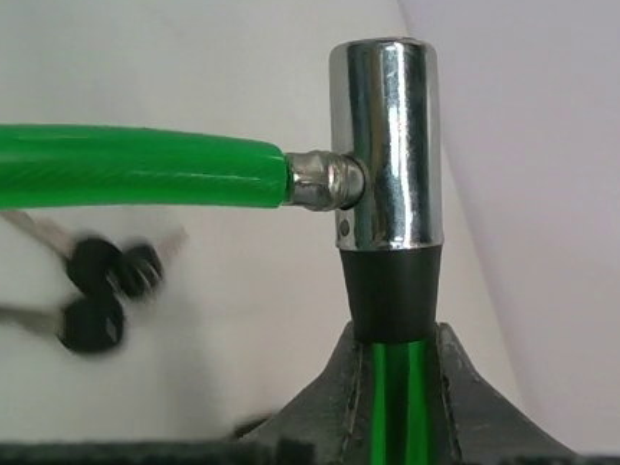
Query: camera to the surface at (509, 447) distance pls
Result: 7.0 centimetres
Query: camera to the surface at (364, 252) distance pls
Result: 11.8 centimetres
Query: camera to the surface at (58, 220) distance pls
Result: 23.5 centimetres
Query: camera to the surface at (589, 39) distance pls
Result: 62.7 centimetres
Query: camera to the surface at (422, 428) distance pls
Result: 11.4 centimetres
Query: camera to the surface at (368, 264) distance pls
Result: 11.8 centimetres
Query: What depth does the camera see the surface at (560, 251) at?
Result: 63.3 centimetres
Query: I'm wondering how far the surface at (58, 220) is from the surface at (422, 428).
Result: 16.8 centimetres
